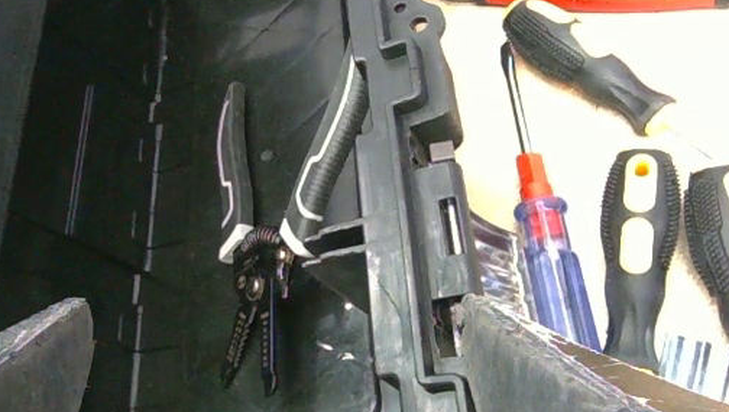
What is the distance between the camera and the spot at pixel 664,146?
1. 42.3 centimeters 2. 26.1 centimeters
2

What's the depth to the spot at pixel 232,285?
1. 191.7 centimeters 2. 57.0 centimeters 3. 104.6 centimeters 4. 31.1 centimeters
4

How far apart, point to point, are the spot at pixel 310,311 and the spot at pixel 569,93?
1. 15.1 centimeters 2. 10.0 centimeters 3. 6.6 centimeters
1

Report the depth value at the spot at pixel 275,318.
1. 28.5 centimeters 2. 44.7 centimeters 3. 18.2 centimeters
1

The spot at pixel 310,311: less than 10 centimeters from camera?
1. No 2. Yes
1

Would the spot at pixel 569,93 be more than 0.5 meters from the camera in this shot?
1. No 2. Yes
1

